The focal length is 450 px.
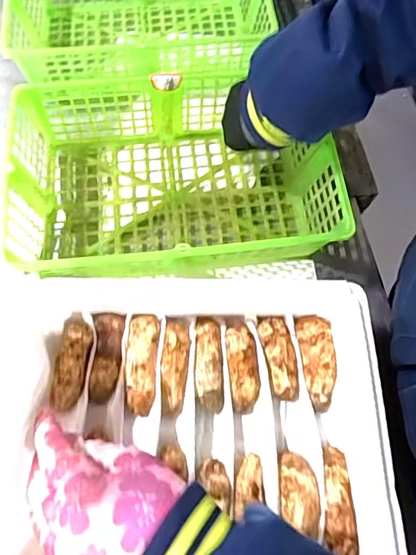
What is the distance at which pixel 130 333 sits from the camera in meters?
0.43

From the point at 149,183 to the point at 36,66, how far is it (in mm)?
201

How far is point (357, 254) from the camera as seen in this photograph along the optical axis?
0.55 meters

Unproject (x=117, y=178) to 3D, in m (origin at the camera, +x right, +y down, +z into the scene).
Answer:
(-0.112, -0.124, 0.547)

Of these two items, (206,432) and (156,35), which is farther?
(156,35)

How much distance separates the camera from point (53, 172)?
1.792 feet

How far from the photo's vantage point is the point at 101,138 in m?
0.56

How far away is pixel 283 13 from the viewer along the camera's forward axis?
0.65m

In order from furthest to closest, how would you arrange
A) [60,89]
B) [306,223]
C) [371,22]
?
[306,223], [60,89], [371,22]

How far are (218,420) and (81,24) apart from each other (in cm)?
57.6

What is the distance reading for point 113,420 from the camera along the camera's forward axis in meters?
0.40

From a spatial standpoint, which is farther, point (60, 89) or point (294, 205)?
point (294, 205)

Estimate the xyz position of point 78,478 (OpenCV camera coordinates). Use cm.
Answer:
(-7.5, 11.2, 28.7)

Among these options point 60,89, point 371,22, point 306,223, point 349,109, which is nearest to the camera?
point 371,22

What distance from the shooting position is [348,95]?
0.38 metres

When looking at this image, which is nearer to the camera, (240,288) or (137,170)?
(240,288)

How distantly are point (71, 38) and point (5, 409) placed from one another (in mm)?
497

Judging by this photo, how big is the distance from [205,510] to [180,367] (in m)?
0.13

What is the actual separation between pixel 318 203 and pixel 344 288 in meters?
0.14

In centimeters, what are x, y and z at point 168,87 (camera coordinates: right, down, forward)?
(-4.5, -21.6, 48.3)

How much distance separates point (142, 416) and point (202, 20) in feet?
1.83

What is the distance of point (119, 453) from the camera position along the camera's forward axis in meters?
0.32

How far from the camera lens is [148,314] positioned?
1.416 feet
